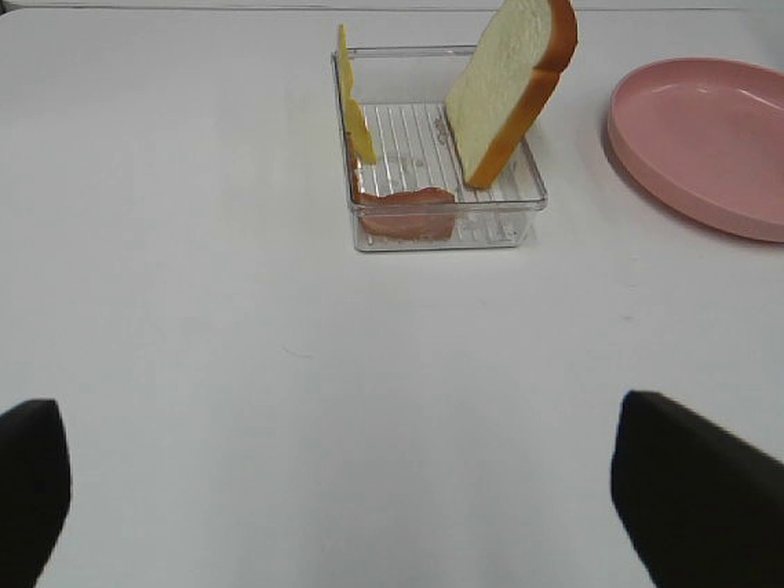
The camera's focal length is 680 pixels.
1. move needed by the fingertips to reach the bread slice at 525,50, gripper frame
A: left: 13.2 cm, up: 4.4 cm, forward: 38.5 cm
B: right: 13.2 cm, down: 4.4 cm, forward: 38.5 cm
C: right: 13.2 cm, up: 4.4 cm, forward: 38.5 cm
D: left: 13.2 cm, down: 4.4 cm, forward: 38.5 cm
C
